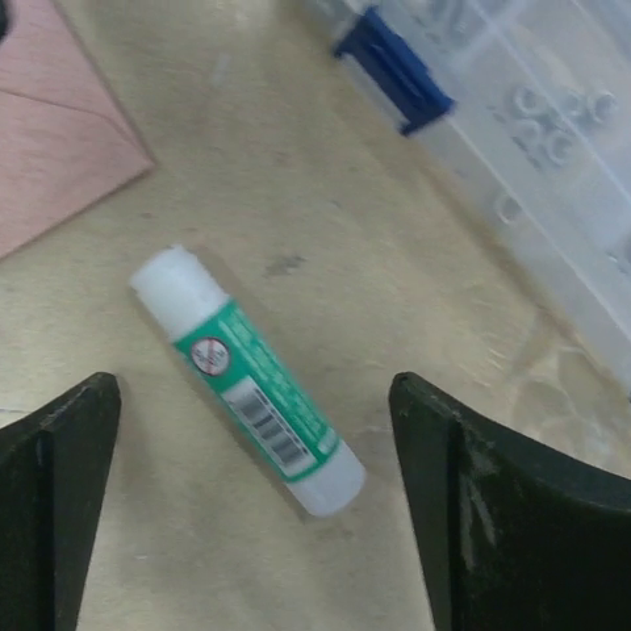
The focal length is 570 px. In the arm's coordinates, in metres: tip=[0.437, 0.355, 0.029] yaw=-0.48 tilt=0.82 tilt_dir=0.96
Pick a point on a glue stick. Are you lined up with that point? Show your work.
Glue stick: pixel (224, 349)
Spot straight below the gripper: (253, 424)
Gap right in the image ≈ -0.008 m
Gap up in the image ≈ 0.020 m
Image right, in the arm's axes = (cos(yaw), sin(yaw)) = (cos(-0.48), sin(-0.48)) = (0.887, -0.462)
Image up, in the arm's axes = (-sin(yaw), cos(yaw)) = (0.462, 0.887)
Move = gap right × image right + gap up × image up = -0.008 × (0.887, -0.462) + 0.020 × (0.462, 0.887) = (0.002, 0.021) m
Target = tip + move = (0.437, 0.355) + (0.002, 0.021) = (0.439, 0.376) m
Distance to move = √(0.002² + 0.021²) = 0.021 m
Lined up (within 0.02 m)? 0.021 ≥ 0.02, so no
